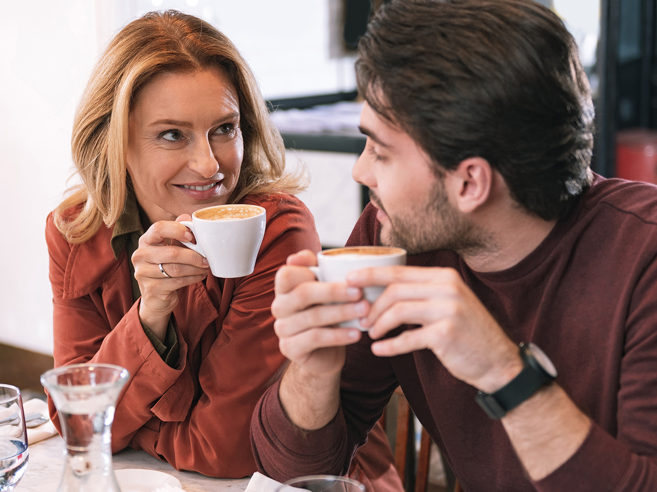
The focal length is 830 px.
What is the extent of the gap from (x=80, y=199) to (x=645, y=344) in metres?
1.15

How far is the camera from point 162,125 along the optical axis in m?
1.50

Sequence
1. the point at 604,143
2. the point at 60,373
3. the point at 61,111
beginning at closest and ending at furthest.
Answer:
the point at 60,373, the point at 61,111, the point at 604,143

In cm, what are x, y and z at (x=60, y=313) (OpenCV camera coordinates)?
(-49, 13, 153)

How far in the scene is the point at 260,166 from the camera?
5.57ft

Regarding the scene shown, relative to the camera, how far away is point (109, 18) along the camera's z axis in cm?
316

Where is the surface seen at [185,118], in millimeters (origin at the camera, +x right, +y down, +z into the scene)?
(-258, -229, 1494)

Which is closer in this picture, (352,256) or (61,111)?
(352,256)

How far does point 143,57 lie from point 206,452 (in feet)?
2.36

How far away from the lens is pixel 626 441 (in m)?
1.02

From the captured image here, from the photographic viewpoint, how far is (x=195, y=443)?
1264 millimetres

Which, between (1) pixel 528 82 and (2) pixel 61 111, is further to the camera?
(2) pixel 61 111

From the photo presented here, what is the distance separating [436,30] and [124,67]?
27.2 inches

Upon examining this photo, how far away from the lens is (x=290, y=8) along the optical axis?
14.6ft

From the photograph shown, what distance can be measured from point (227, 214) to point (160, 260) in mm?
130

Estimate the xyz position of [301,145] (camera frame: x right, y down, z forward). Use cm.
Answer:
(-13, -46, 381)

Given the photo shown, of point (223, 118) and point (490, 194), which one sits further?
point (223, 118)

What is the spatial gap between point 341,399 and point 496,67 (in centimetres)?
58

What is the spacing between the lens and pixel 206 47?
1554 millimetres

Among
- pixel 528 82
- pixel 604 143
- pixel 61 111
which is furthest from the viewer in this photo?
pixel 604 143

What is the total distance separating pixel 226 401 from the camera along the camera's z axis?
1.36 m

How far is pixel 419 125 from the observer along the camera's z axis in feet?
3.63

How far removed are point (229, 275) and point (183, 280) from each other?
0.32 feet
